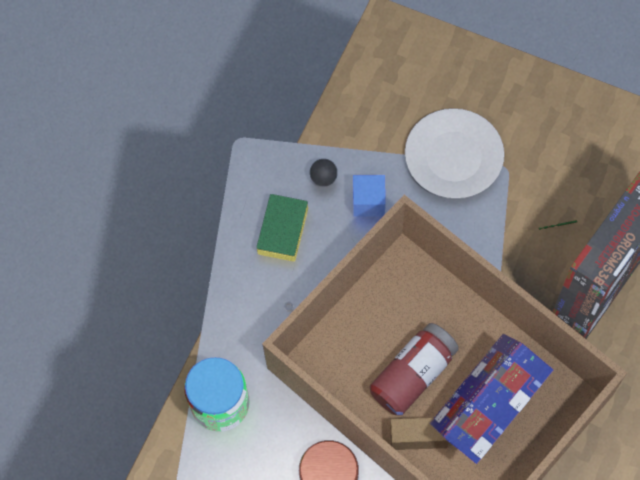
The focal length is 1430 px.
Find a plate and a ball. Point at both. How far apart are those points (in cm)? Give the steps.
Plate: pixel (454, 153), depth ≈ 219.9 cm
Ball: pixel (323, 172), depth ≈ 215.1 cm
Gap across the image ≈ 20.4 cm
Depth gap = 219.9 - 215.1 = 4.8 cm
Total distance = √(gap across the image² + depth gap²) = √(20.4² + 4.8²) = 21.0 cm
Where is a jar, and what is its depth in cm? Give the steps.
Pixel: (414, 369)
Edges: (381, 405), (447, 332)
Size in the image = √((447 - 381)² + (405 - 332)²) = 98 px
Physical size ≈ 14.0 cm
Depth = focal length · physical size / size in the image = 1430 · 14.0 / 98 = 204.3 cm
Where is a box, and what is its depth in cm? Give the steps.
Pixel: (415, 434)
Edges: (391, 434), (438, 433)
Size in the image = √((438 - 391)² + (434 - 433)²) = 47 px
Physical size ≈ 6.5 cm
Depth = focal length · physical size / size in the image = 1430 · 6.5 / 47 = 197.8 cm
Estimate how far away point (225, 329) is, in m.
2.11
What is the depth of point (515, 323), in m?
2.09
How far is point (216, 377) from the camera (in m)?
1.98
